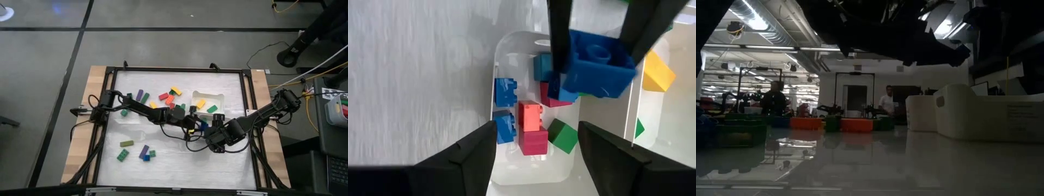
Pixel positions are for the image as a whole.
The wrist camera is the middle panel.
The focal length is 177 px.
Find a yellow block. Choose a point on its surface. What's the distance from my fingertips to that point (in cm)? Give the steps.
Where the fingertips would meet: pixel (538, 128), depth ~ 10.9 cm
Yellow block: pixel (657, 73), depth ~ 24.1 cm
Ahead = object depth - fingertip depth = 24.1 - 10.9 = 13.2 cm
Right of the fingertips ~ 17.6 cm
Down from the fingertips ~ -5.2 cm
Total distance = sqrt(ahead**2 + right**2 + down**2) = sqrt(13.2**2 + 17.6**2 + (-5.2)**2) = 22.6 cm
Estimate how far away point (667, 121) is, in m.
0.276
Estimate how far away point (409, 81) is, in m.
0.207
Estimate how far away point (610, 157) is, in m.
0.074
